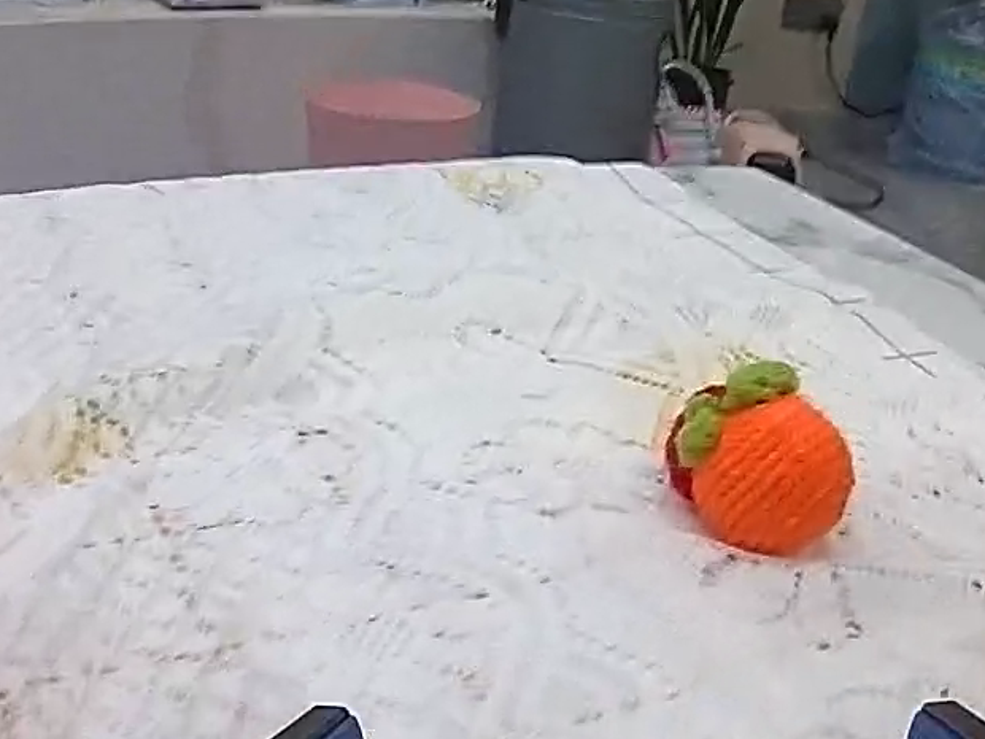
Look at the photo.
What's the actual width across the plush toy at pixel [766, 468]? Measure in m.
0.041 m
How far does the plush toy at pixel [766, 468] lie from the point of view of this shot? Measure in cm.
29.7 cm
